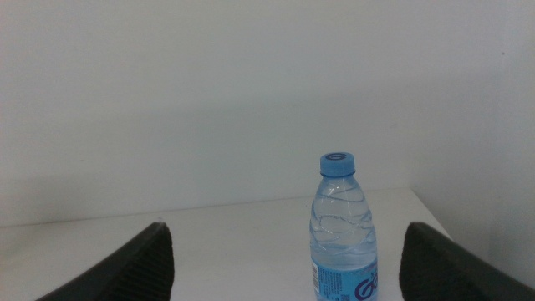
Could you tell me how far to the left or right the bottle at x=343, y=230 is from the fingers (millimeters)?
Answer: 65 mm to the right
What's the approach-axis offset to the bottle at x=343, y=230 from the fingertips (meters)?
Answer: 0.205 m
